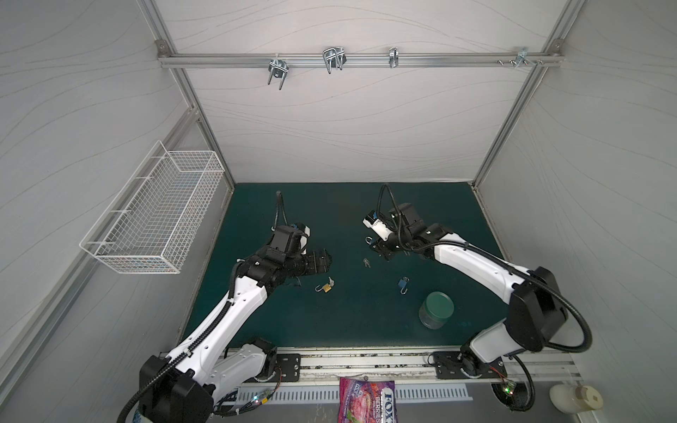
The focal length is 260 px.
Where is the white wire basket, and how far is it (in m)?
(153, 222), 0.699 m
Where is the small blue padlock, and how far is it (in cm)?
(402, 282), 92.3 cm
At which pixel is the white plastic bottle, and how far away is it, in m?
(572, 399), 0.647 m
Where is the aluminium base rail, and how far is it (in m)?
(404, 365), 0.771 m
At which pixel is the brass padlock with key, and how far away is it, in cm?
(327, 288), 90.1 cm
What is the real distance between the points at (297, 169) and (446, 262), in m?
0.818
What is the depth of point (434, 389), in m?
0.725
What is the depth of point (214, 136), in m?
1.057
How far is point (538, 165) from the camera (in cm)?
89.2
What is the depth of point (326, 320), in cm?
86.9
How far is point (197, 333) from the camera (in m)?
0.432
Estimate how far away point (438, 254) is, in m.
0.584
